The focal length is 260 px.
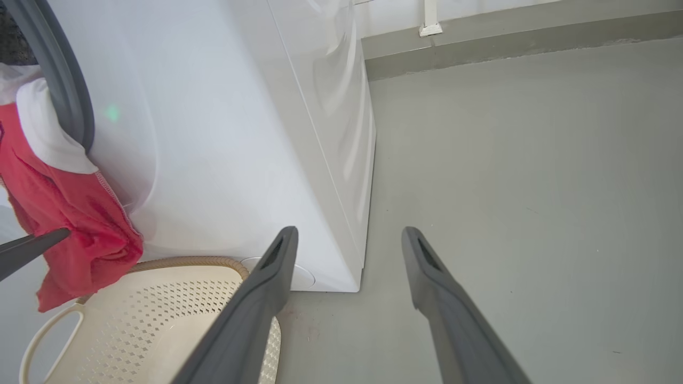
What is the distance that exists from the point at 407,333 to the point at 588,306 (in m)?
0.225

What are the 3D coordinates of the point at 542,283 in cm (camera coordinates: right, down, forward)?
(27.1, 12.5, 34.3)

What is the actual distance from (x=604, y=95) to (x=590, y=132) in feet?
0.472

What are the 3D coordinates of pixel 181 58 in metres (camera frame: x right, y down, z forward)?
(-0.092, -0.076, 0.150)

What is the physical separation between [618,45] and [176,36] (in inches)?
40.73

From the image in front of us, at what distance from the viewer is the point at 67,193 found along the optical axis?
230 millimetres

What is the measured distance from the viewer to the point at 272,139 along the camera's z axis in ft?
0.605

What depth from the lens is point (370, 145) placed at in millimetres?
543

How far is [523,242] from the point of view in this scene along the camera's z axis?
38.6 centimetres

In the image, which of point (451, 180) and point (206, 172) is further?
point (451, 180)

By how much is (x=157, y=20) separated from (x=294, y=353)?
0.395 m

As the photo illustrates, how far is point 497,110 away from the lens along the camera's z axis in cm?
61.2

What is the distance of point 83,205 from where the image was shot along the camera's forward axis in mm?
245

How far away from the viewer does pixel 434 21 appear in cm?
86.1

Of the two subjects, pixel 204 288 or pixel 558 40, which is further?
pixel 558 40

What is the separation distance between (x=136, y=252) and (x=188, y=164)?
169mm

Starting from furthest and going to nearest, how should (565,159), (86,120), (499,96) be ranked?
(499,96) → (565,159) → (86,120)

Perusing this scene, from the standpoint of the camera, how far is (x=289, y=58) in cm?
19.0

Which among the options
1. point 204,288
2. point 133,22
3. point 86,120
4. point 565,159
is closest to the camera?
point 133,22

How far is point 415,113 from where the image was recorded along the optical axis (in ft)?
2.270

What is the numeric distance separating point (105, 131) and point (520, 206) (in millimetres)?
551

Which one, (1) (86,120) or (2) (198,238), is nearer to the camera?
(1) (86,120)

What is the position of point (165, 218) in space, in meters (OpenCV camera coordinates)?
(-0.195, 0.032, 0.292)
